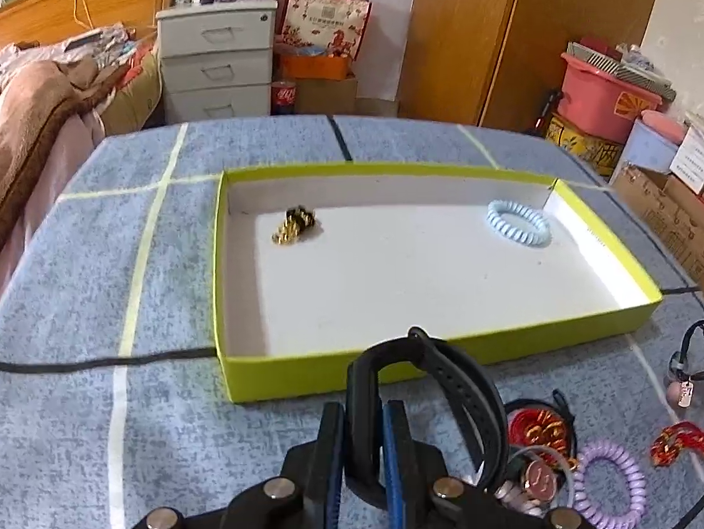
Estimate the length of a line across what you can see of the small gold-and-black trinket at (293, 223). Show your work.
True span ≈ 3.0 cm
Edges: (271, 240), (310, 211)
Apparent span = √((310 − 271)² + (240 − 211)²) = 49 px
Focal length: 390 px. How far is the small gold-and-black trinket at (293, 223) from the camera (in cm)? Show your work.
Distance from the camera = focal length × true span ÷ apparent span = 390 × 3.0 ÷ 49 = 23.9 cm
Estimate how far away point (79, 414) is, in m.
0.138
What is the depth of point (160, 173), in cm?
27.4
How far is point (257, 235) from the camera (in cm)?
23.4
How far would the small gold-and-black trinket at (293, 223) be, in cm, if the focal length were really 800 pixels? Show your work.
Distance from the camera = focal length × true span ÷ apparent span = 800 × 3.0 ÷ 49 = 49.0 cm
